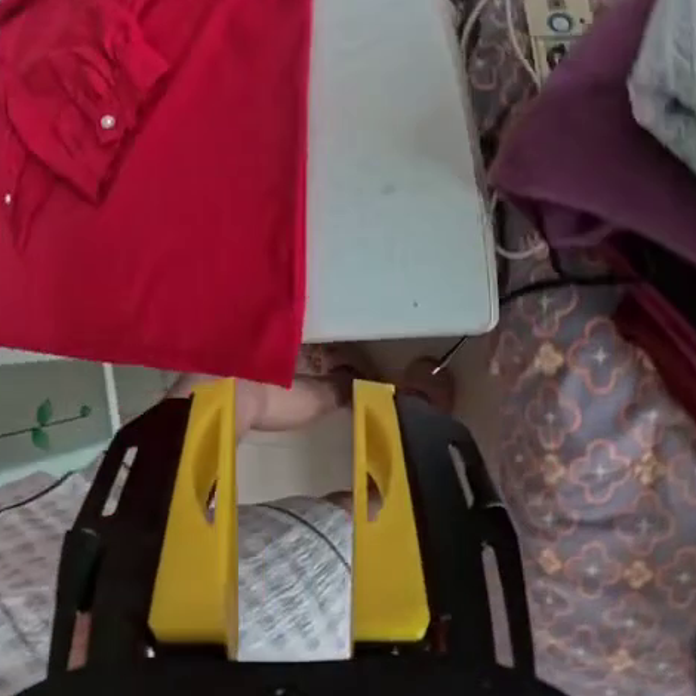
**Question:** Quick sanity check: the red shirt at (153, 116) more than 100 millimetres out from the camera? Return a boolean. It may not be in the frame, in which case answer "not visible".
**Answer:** True.

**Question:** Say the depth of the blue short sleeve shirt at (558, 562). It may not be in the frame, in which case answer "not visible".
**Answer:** not visible

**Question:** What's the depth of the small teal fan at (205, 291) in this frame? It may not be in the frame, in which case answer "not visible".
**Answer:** not visible

